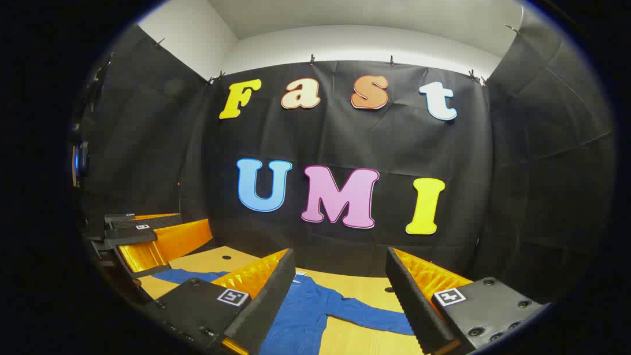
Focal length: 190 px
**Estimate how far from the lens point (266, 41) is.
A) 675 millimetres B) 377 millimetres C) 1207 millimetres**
C

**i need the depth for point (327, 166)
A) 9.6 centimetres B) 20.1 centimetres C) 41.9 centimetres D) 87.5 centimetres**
D

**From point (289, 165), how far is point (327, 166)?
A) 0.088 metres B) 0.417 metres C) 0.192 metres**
C

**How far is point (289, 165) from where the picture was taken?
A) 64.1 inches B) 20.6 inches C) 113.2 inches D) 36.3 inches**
D

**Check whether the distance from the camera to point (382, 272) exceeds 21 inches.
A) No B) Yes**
B

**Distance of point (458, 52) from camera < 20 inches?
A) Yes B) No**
B

